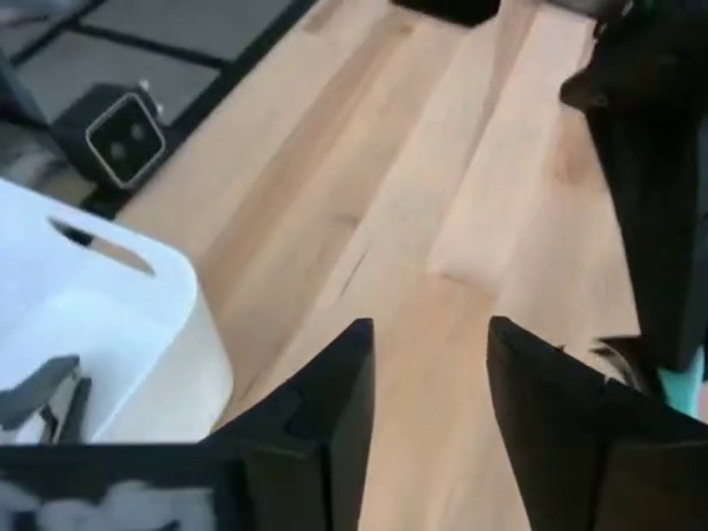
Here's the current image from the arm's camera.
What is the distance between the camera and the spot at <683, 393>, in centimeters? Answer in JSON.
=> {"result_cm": 10.3}
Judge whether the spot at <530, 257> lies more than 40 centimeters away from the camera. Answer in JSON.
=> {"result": false}
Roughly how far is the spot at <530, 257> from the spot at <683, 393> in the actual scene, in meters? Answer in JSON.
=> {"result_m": 0.167}
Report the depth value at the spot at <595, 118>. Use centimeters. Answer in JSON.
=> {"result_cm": 12.5}
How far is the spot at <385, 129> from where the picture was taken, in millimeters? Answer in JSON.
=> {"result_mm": 333}
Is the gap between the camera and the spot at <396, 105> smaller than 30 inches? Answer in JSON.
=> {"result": true}
